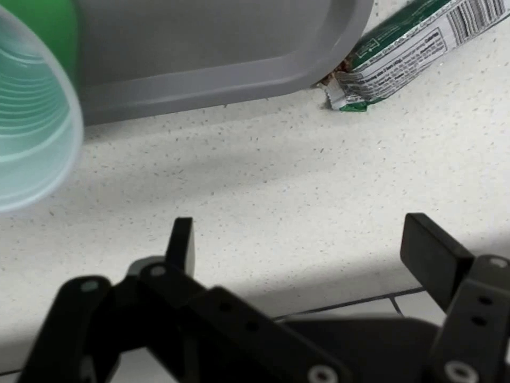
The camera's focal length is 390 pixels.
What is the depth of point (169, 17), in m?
0.233
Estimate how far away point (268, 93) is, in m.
0.257
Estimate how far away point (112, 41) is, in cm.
23.7
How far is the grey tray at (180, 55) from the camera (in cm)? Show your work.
True size ~ 16.3 cm
Edge pixels: (81, 62), (339, 62)
Size in pixels = 339 - 81 = 258 px
Depth = focal length * true size / size in pixels = 390 * 16.3 / 258 = 24.6 cm
